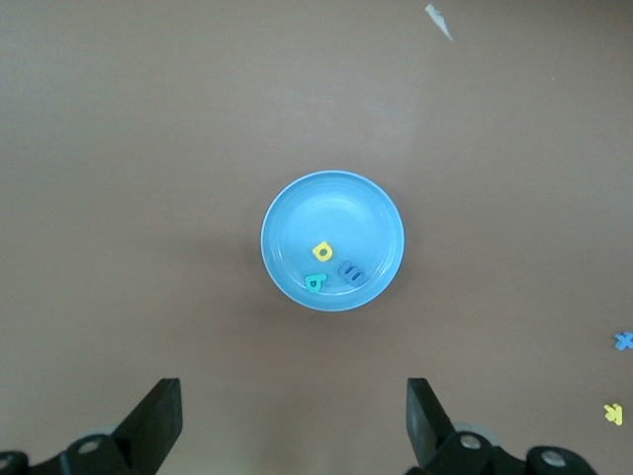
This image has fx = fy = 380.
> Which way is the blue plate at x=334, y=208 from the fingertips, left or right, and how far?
3.1 cm to the right
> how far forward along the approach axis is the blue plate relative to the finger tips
~38.4 cm
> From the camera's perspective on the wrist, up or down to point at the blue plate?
up
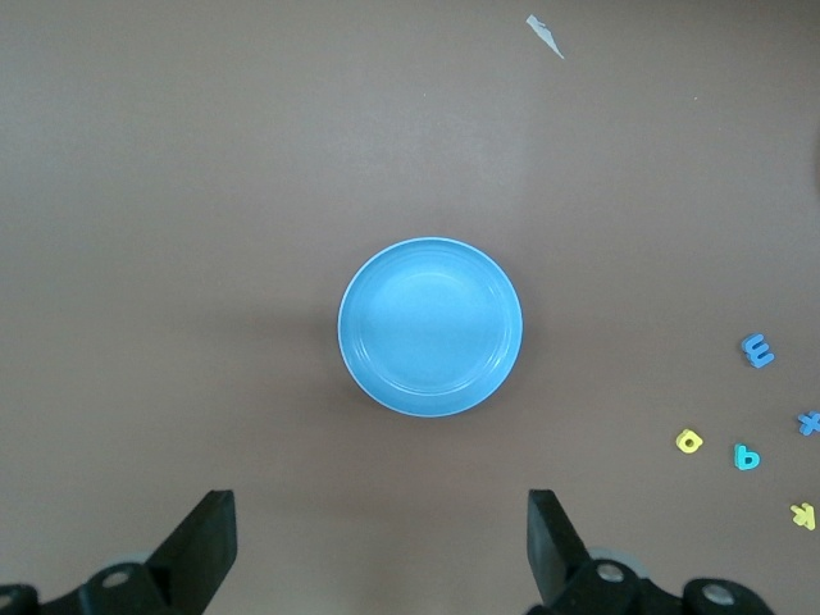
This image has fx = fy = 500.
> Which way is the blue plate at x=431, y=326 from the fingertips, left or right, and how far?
2.9 cm to the right
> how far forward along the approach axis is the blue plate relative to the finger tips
~38.9 cm
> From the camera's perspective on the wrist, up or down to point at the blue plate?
up
